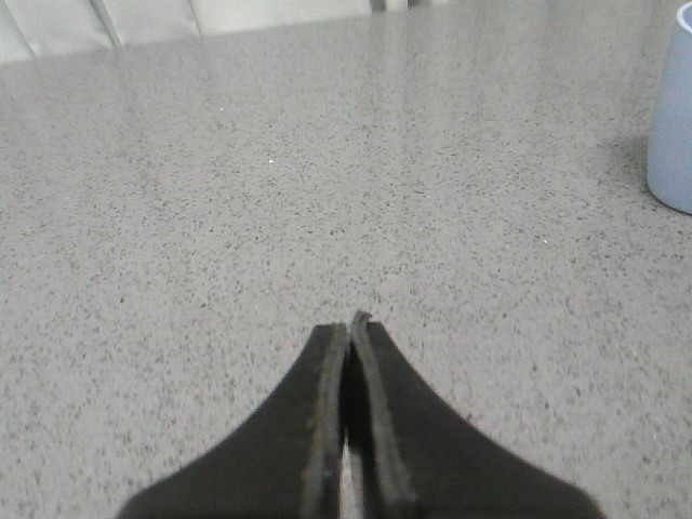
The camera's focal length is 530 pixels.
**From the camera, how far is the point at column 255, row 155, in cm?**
That's 41cm.

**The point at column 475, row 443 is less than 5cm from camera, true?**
no

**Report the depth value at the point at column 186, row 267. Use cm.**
I'd say 32cm.

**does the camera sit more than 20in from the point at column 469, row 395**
no

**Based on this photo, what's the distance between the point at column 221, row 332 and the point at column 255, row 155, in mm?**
~171mm

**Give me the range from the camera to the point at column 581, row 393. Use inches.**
9in or so.

